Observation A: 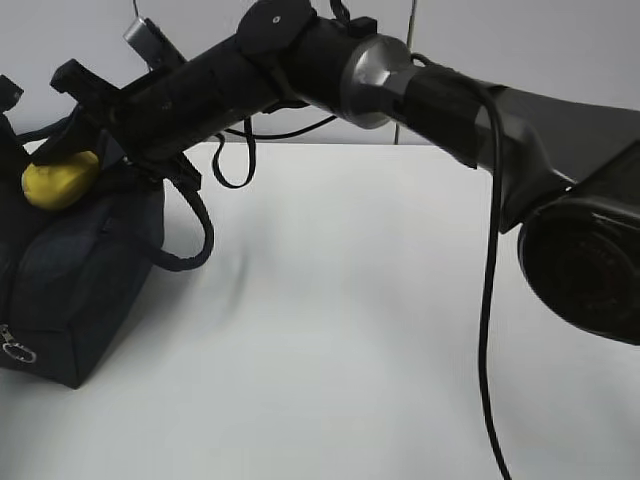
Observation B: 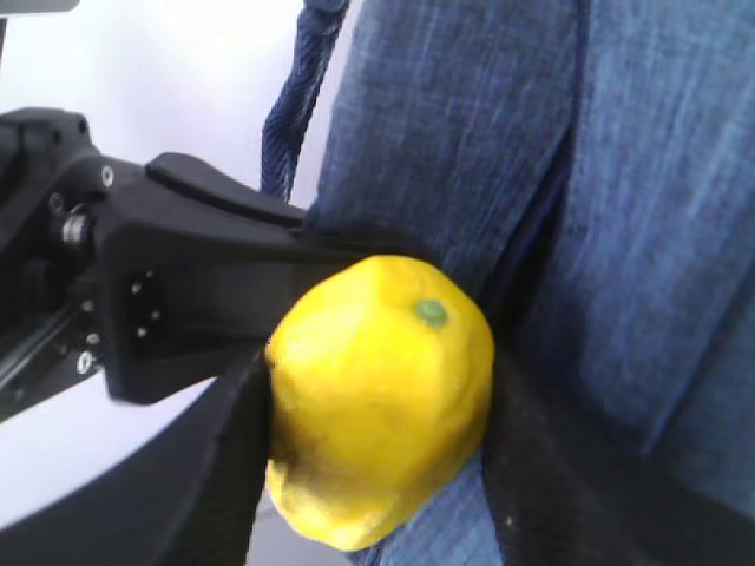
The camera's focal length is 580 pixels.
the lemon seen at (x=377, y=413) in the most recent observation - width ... 40mm
